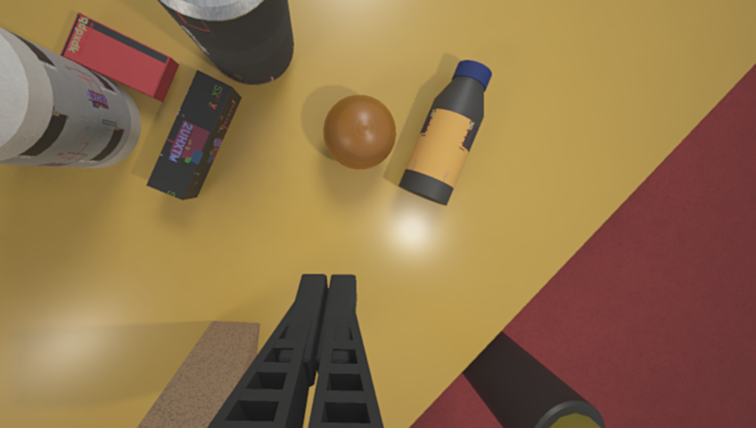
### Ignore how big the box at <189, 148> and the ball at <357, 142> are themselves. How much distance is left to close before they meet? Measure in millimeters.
68

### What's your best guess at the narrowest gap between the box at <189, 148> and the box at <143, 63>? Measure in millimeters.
25

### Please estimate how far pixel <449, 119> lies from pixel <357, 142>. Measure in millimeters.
77

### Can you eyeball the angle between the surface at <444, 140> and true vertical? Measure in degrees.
70

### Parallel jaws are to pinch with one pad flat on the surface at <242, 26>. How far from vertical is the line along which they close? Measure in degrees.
90

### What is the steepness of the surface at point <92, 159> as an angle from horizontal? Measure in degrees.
90

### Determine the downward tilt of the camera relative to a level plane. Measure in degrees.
78

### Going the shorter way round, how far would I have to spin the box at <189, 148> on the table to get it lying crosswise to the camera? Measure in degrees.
65

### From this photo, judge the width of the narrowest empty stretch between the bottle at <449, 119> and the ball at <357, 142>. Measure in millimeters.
19

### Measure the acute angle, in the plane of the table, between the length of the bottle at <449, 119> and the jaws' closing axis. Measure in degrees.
68

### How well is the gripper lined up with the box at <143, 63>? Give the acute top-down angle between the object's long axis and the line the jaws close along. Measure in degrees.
24

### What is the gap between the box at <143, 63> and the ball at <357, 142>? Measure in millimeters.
117

